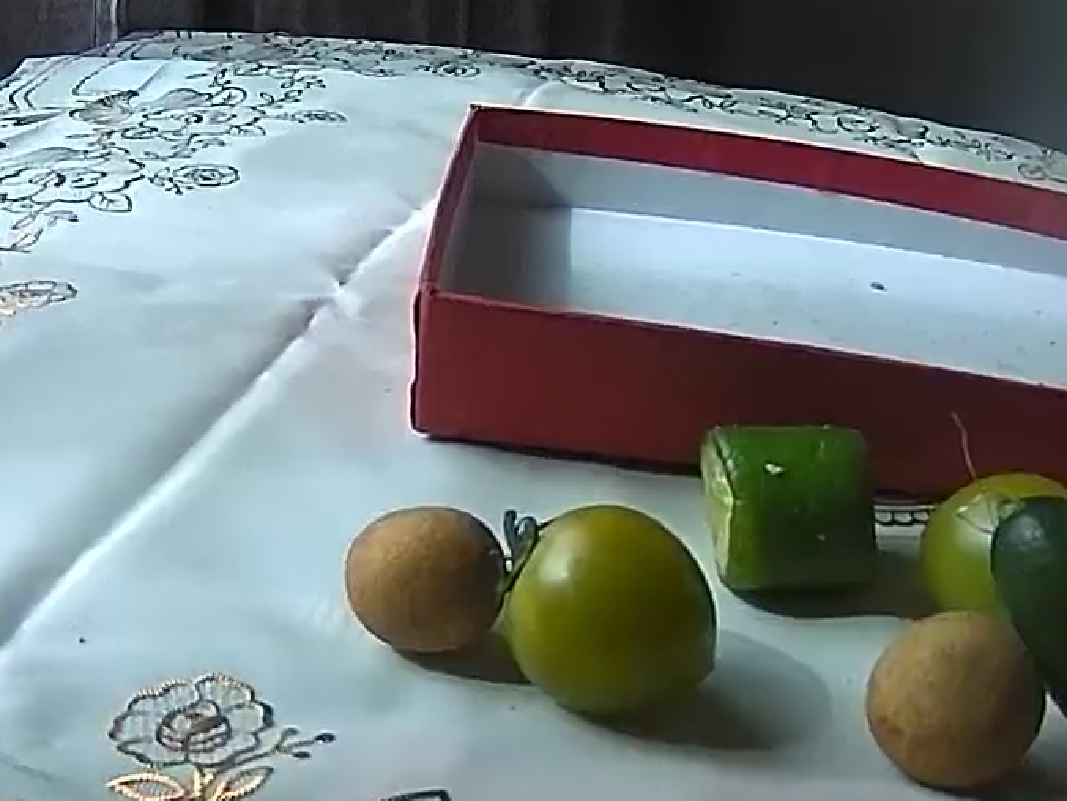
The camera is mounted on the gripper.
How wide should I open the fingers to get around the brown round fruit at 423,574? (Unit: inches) 1 in.
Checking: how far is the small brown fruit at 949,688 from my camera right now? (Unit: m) 0.17 m.
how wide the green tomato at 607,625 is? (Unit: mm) 33 mm.
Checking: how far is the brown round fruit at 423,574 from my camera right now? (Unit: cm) 19 cm.
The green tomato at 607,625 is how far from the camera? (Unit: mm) 177 mm.
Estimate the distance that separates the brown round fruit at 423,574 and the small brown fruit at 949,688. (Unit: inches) 3 in.
